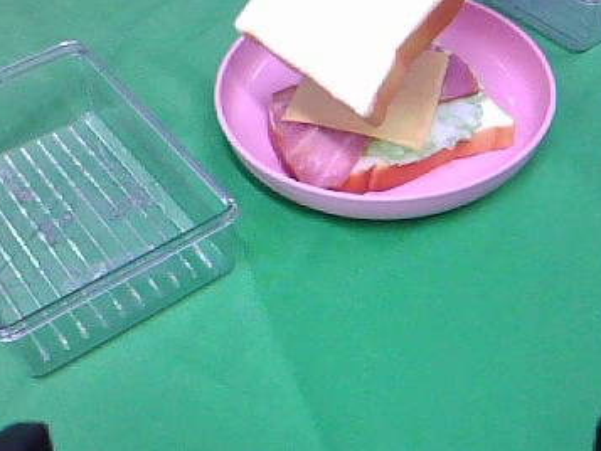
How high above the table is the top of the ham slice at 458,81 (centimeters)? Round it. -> 3 cm
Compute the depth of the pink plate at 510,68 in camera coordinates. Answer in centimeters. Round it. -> 54 cm
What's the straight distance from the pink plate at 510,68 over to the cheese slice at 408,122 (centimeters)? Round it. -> 10 cm
